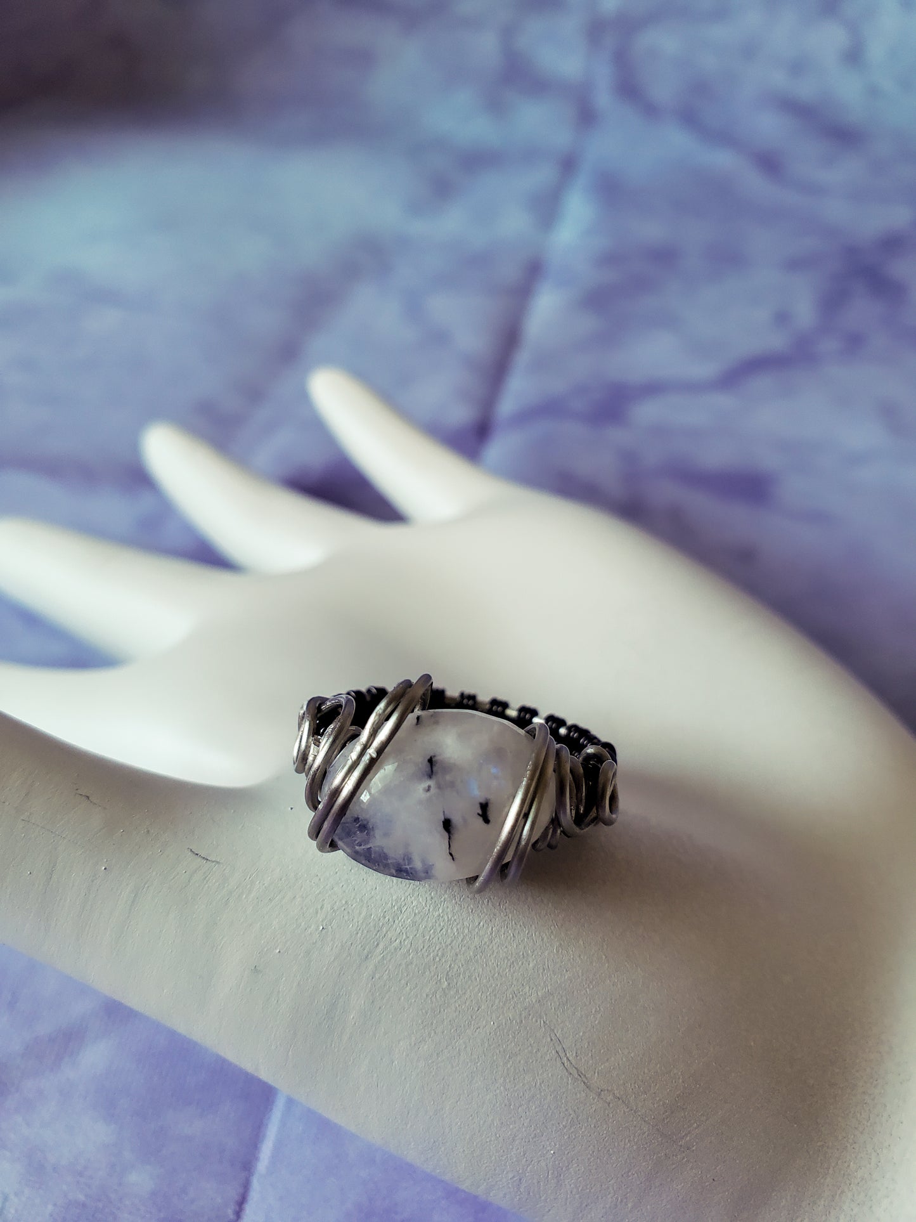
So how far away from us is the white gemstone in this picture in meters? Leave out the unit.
0.11

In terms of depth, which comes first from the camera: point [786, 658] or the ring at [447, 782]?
ring at [447, 782]

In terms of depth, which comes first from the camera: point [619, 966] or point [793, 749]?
point [619, 966]

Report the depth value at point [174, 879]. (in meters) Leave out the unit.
0.12

